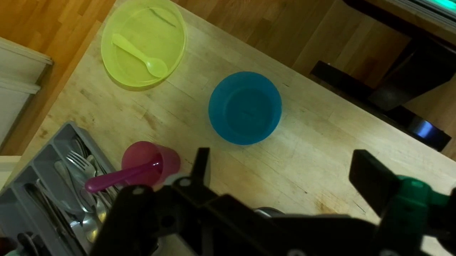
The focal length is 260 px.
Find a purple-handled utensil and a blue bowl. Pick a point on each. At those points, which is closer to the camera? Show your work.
Purple-handled utensil: pixel (121, 179), depth ≈ 40.6 cm
Blue bowl: pixel (245, 108), depth ≈ 46.3 cm
Depths: 40.6 < 46.3
Closer to the camera: purple-handled utensil
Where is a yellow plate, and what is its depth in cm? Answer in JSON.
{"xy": [111, 67], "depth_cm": 53.1}
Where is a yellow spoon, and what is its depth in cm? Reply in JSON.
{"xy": [137, 53], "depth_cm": 52.2}
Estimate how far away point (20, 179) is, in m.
0.525
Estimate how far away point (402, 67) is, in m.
0.718
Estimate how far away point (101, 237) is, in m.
0.083
